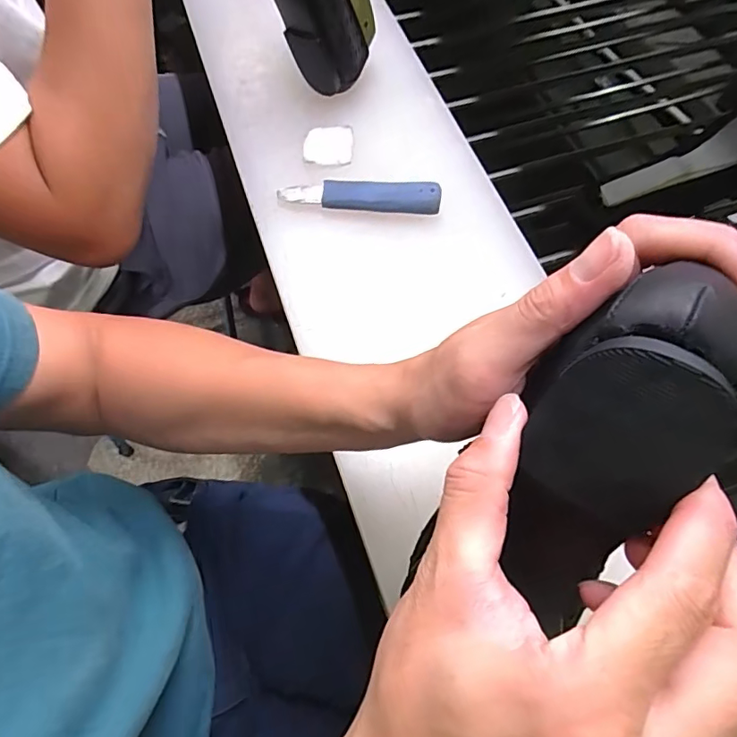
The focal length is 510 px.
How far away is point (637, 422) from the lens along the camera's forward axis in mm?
167

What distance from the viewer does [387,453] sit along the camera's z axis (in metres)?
0.401

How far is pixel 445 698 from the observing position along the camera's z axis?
15.6cm

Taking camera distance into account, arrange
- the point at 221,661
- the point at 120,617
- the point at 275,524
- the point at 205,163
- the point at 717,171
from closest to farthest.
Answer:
the point at 120,617 < the point at 221,661 < the point at 275,524 < the point at 717,171 < the point at 205,163

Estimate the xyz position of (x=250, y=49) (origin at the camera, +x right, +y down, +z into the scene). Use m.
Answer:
(-0.139, -0.377, 0.605)

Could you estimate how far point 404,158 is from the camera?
530 mm

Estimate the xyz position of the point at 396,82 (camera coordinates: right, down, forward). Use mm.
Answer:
(32, -322, 577)

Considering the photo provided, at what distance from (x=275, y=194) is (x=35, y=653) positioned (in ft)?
1.345

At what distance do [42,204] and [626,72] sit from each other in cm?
100.2

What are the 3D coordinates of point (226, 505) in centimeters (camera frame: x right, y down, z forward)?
(-13.3, 12.9, 48.0)

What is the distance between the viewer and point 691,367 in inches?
5.85

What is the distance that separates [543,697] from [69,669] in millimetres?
234

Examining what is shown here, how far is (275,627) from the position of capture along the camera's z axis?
1.432 ft

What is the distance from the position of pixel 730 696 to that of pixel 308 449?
226 mm

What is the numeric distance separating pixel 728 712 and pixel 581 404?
0.092 meters

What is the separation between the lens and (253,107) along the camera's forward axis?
573mm

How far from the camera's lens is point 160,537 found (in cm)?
40.4

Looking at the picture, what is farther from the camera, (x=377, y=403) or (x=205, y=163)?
(x=205, y=163)

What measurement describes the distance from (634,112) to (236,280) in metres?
0.799

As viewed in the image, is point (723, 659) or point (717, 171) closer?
point (723, 659)

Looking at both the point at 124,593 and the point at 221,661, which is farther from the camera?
the point at 221,661

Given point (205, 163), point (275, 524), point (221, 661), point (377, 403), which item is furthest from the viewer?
point (205, 163)

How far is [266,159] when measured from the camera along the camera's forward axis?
1.734 ft
